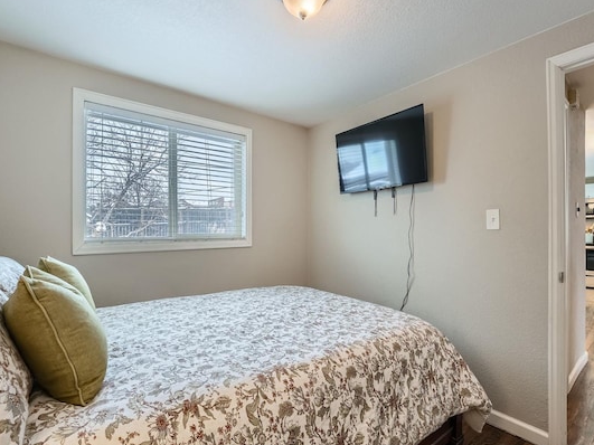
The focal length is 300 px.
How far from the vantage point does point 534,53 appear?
1767 millimetres

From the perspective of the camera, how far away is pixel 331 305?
1987 millimetres

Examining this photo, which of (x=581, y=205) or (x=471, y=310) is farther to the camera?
(x=581, y=205)

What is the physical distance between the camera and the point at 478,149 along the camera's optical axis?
201 centimetres

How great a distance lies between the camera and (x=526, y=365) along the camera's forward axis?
1761mm

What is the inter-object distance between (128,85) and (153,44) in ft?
2.05

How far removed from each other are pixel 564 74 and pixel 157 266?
3060 mm

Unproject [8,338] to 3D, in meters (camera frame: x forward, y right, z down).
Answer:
(0.91, -0.83, 0.34)

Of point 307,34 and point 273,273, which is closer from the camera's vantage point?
point 307,34

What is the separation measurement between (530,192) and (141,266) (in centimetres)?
277

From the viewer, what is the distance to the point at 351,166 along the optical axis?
2.85m

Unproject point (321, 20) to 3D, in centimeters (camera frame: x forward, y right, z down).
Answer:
(172, 14, -112)

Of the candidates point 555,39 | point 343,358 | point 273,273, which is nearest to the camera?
point 343,358

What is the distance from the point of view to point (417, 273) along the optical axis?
2362mm

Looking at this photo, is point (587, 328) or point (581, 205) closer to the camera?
point (581, 205)

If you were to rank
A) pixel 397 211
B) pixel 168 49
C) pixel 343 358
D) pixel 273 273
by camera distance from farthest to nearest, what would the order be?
pixel 273 273, pixel 397 211, pixel 168 49, pixel 343 358

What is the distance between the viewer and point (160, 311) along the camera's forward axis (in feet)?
6.21

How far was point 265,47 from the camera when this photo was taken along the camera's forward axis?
78.2 inches

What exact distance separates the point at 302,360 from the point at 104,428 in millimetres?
640

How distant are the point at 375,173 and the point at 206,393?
2134 millimetres

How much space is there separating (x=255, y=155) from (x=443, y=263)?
2.02 metres

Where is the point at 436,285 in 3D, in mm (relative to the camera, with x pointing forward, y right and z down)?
(2228, 1053, 477)

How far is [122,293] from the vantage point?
2.38 m
